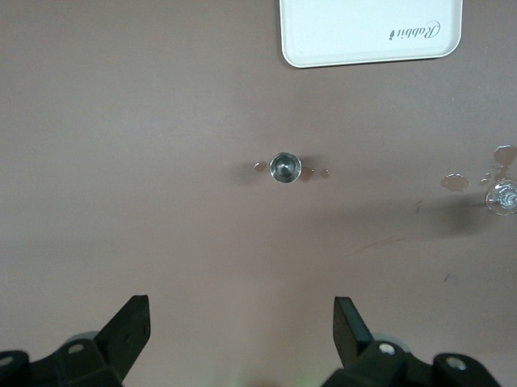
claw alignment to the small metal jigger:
Right: 2 inches, up: 3 inches
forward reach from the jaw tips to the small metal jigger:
17 inches
